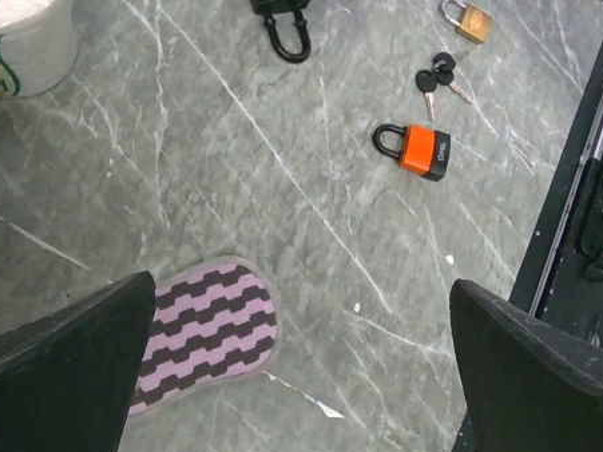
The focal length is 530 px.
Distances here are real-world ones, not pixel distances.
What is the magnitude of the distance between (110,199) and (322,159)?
0.594ft

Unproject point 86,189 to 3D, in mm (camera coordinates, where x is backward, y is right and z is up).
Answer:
(-401, -162, 28)

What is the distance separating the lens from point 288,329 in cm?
42.3

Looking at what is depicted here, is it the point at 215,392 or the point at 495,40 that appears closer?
the point at 215,392

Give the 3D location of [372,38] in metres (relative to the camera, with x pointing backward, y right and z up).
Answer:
(-0.517, 0.071, 0.186)

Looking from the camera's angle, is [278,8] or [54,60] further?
[278,8]

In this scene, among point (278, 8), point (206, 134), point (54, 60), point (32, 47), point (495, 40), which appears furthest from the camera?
point (495, 40)

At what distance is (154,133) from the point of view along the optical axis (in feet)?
1.40

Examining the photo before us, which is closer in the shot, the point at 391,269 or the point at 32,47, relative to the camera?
the point at 32,47

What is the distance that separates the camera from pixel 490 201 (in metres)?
0.52

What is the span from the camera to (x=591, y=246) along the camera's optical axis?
0.53m

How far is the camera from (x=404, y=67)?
1.708 feet

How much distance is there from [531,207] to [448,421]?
233 mm

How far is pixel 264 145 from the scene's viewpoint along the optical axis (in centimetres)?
45.4

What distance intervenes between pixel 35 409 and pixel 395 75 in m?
0.48

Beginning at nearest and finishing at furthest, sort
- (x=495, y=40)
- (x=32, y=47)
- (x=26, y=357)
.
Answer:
(x=26, y=357) → (x=32, y=47) → (x=495, y=40)

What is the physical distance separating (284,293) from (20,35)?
25.6 centimetres

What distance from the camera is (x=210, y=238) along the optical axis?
0.42 m

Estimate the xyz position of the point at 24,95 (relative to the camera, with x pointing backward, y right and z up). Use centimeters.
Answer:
(-39.6, -20.6, 9.7)

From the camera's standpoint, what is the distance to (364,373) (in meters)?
0.43

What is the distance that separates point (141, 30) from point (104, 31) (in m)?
0.03

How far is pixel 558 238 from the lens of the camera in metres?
0.53
